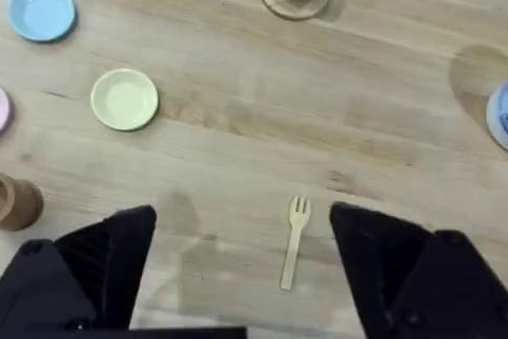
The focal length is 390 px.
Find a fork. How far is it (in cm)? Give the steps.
Position in the image: (300, 206)
Endpoints: (291, 289), (301, 197)
Apparent span = √((301 − 291)² + (289 − 197)²) = 93 px
Real span ≈ 11.1 cm
Depth = focal length × real span / apparent span = 390 × 11.1 / 93 = 46.5 cm
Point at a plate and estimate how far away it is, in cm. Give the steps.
Position in the image: (125, 99)
Endpoints: (91, 100), (158, 100)
Apparent span = 158 − 91 = 67 px
Real span ≈ 7.9 cm
Depth = focal length × real span / apparent span = 390 × 7.9 / 67 = 46.0 cm
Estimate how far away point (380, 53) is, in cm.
53.8
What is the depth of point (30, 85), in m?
0.470
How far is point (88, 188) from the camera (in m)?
0.454
